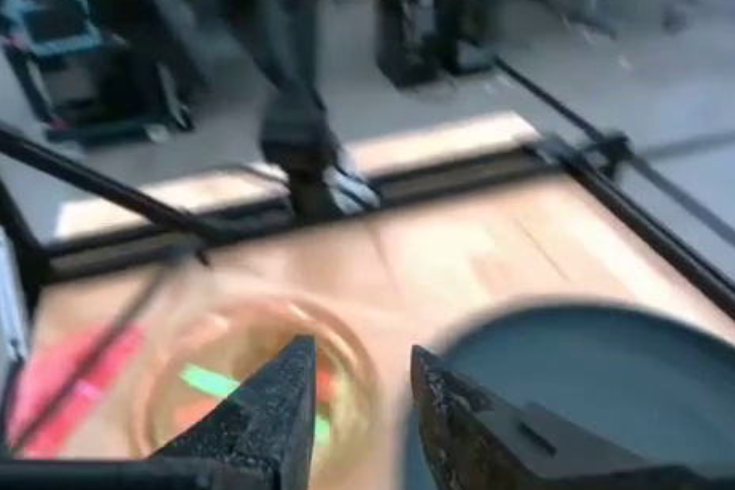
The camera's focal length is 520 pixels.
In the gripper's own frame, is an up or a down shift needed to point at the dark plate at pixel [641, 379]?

The gripper should go down.

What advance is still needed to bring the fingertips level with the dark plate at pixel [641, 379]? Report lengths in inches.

Still 5.1 in.

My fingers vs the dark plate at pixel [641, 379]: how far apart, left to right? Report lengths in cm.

Just about 16.3 cm to the right.

